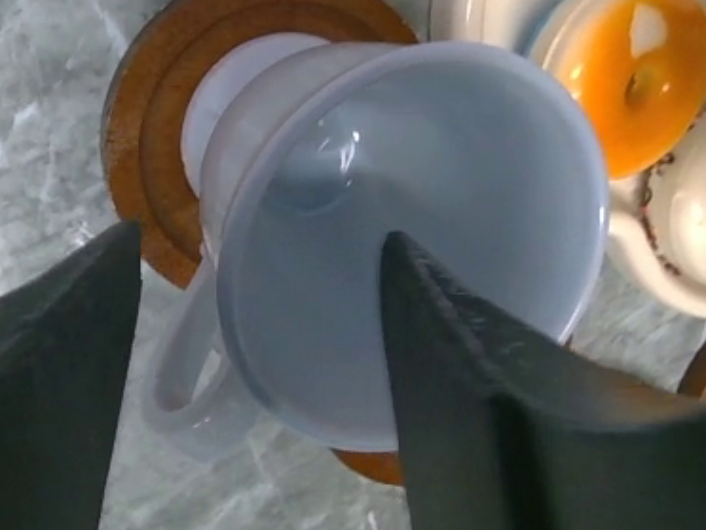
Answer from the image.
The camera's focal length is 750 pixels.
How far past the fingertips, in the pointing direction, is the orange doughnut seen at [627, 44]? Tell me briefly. Approximately 3.5 inches.
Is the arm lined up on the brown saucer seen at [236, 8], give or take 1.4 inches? yes
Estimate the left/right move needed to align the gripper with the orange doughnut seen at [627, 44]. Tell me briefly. 4.2 inches to the right, approximately.
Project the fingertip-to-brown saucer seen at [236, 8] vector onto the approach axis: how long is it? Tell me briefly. 3.4 inches ahead.
